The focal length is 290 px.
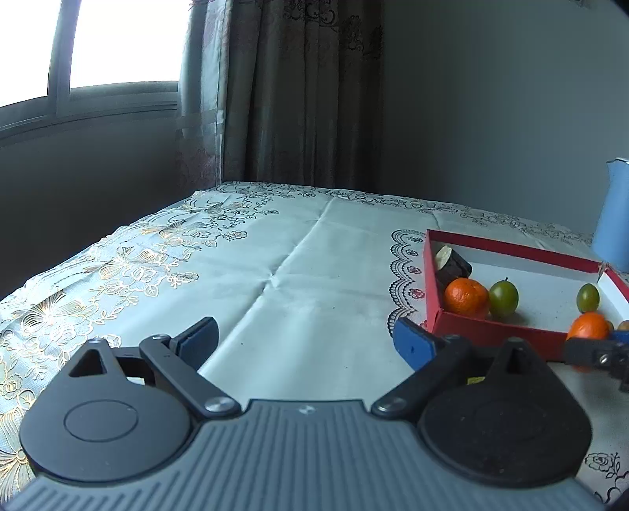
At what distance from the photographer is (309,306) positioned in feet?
0.837

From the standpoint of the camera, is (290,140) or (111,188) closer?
(111,188)

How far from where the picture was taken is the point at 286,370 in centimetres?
18.4

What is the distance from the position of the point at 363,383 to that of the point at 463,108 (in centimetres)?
124.4

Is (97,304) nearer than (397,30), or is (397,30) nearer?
(97,304)

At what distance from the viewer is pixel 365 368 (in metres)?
0.188

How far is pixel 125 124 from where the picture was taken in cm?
63.4

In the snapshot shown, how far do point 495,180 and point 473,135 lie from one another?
0.208m

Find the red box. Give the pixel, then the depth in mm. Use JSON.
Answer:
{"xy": [491, 334], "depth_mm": 181}

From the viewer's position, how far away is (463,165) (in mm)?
1089

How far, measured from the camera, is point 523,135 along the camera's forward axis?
0.887m

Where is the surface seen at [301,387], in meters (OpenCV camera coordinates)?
(-0.003, 0.087, 0.172)

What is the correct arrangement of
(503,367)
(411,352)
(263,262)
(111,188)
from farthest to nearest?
(111,188) > (263,262) > (411,352) > (503,367)

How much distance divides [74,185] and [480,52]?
1527 mm

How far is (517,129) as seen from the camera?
894 mm

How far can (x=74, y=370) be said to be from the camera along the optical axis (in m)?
0.065

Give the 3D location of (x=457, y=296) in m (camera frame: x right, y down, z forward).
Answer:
(0.126, 0.039, 0.220)

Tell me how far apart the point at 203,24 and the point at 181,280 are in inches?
29.40
